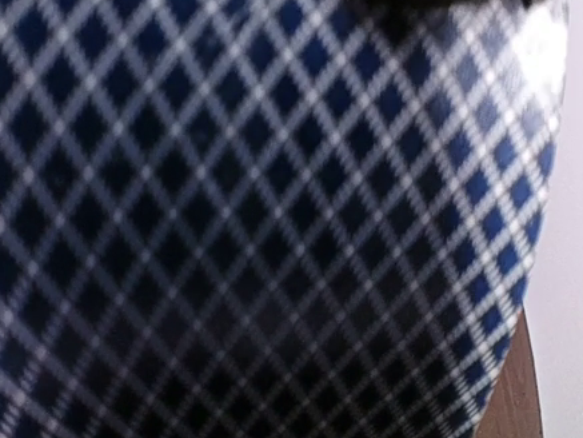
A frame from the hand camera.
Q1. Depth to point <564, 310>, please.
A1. Around 21.1 in.

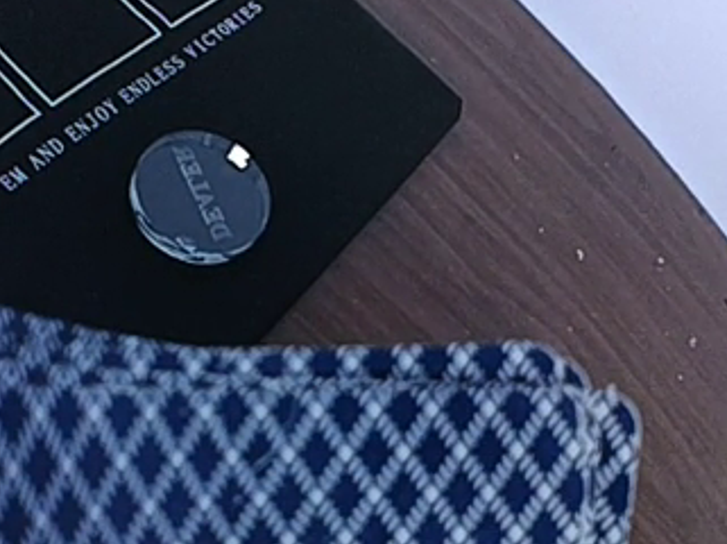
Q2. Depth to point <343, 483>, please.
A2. Around 2.0 in.

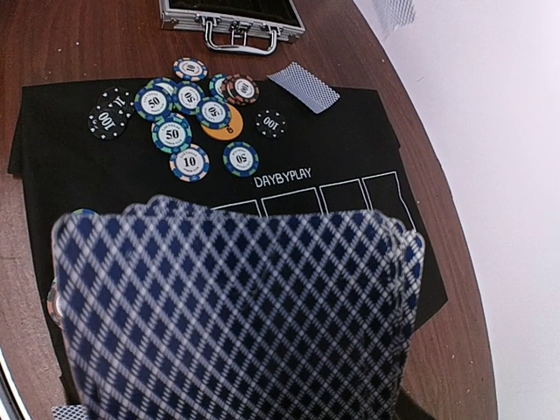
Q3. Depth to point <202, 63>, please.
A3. Around 12.3 in.

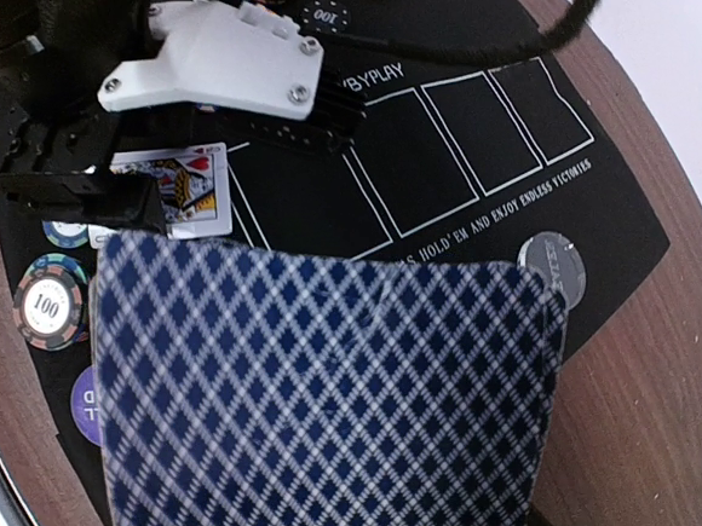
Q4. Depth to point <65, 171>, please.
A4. Around 4.4 in.

